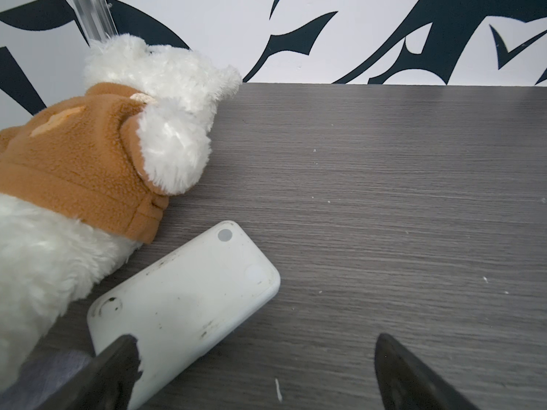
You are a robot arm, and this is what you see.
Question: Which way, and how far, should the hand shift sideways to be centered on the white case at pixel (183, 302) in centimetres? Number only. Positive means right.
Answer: -4.0

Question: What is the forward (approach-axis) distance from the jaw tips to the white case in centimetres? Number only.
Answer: 4.6

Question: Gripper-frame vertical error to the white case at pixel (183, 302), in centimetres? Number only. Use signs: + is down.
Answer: 2.5

